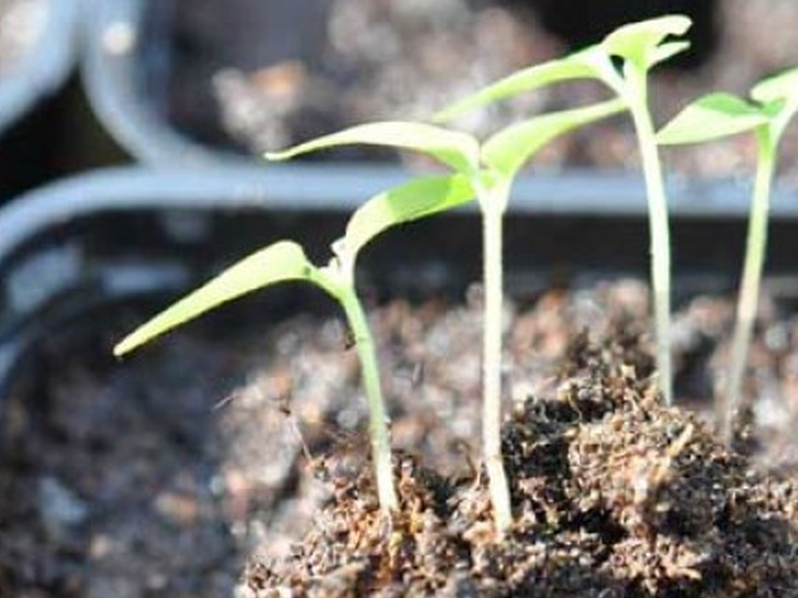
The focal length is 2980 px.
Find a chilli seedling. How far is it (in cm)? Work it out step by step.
Pixel: (493, 200)
Edge pixels: (463, 134), (508, 526)
Span in the image = √((508 - 463)² + (526 - 134)²) = 395 px
Physical span ≈ 2.9 cm
Depth = focal length × physical span / span in the image = 2980 × 2.9 / 395 = 21.9 cm
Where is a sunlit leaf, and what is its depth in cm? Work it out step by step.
Pixel: (397, 139)
Edge pixels: (265, 154), (478, 145)
Span in the image = √((478 - 265)² + (154 - 145)²) = 213 px
Physical span ≈ 1.6 cm
Depth = focal length × physical span / span in the image = 2980 × 1.6 / 213 = 22.4 cm
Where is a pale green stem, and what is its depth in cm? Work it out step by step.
Pixel: (493, 347)
Edge pixels: (493, 184), (500, 532)
Span in the image = √((500 - 493)² + (532 - 184)²) = 348 px
Physical span ≈ 2.7 cm
Depth = focal length × physical span / span in the image = 2980 × 2.7 / 348 = 23.1 cm
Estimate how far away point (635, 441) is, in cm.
23.2
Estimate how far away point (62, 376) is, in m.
0.283
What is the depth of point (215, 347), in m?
0.290
